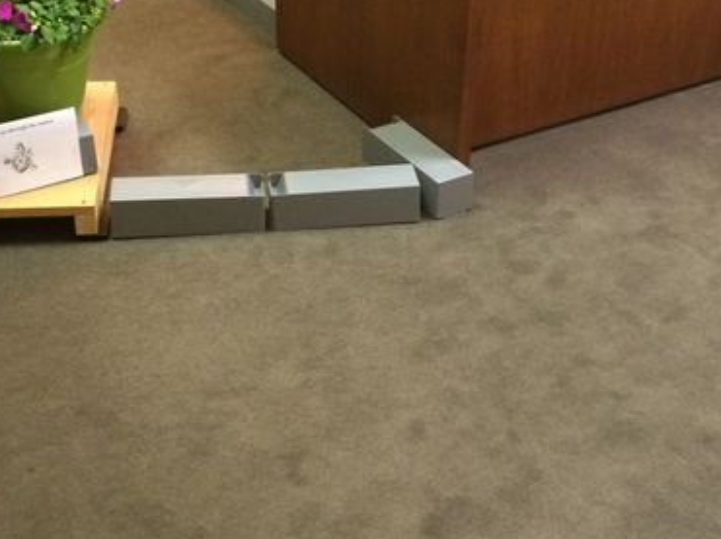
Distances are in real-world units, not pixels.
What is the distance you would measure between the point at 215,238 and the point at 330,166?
34 centimetres

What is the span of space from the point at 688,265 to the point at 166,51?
1.40 m

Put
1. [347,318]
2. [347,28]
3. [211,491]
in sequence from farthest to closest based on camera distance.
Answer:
[347,28], [347,318], [211,491]

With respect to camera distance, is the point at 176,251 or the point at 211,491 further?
the point at 176,251

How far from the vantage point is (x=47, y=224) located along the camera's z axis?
224 centimetres

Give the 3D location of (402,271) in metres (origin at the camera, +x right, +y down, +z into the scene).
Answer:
(0.08, 0.00, 2.14)

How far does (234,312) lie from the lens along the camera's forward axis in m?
2.03

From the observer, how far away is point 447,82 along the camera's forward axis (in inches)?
90.5

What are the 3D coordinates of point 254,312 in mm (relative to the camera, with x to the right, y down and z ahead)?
(-180, 72, 2028)

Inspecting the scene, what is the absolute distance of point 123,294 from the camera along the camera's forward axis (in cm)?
207

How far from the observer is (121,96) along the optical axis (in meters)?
2.68

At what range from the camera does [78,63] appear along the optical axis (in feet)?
7.29

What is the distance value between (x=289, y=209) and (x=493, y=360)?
0.51 m

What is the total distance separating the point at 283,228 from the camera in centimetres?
223

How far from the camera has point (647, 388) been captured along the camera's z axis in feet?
6.20

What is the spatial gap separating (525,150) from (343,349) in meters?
0.77

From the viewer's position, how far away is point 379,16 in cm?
244

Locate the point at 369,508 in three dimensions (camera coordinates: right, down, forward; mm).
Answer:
(13, 332, 1677)

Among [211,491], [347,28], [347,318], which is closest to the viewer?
[211,491]

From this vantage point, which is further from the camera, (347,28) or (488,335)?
(347,28)

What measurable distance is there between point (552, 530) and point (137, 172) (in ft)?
3.85

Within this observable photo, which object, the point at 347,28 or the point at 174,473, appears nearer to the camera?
the point at 174,473

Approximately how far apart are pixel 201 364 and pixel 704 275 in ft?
3.02
